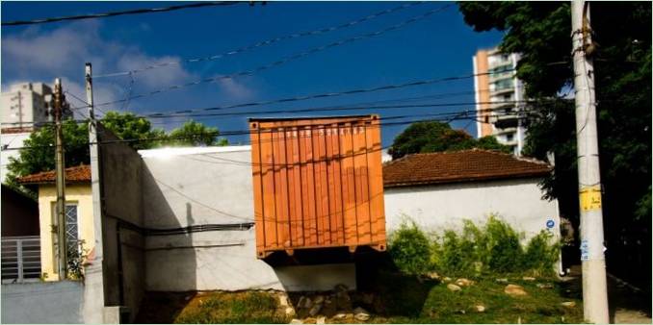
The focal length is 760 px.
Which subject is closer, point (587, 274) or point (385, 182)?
point (587, 274)

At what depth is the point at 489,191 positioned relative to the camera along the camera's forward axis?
73.4 feet

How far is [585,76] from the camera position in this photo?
1263 centimetres

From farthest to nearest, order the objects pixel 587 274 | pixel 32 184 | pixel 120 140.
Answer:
1. pixel 32 184
2. pixel 120 140
3. pixel 587 274

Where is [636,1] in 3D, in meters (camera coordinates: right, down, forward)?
(6.23, -3.24, 15.23)

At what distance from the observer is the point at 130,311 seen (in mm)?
16422

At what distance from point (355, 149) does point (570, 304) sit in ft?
19.4

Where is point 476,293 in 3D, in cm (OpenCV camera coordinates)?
(363, 319, 1834)

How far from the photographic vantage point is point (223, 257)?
1847 centimetres

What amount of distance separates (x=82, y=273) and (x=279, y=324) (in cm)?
439

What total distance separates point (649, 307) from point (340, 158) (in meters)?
7.35

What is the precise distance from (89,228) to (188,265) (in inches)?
120

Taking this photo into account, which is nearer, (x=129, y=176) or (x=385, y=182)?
(x=129, y=176)

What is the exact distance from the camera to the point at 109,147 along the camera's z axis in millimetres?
16281

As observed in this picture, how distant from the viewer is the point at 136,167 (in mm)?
18391

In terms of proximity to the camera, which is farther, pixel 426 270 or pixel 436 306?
pixel 426 270

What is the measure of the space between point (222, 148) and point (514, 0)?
777cm

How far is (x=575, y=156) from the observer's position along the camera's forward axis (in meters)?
15.3

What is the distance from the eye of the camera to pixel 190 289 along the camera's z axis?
1833 centimetres

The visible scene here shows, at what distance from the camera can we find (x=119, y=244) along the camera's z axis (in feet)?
53.9

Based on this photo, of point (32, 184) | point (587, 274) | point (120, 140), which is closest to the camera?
point (587, 274)

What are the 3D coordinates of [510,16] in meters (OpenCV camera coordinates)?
(4.06, -3.21, 16.66)

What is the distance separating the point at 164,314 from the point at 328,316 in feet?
12.4
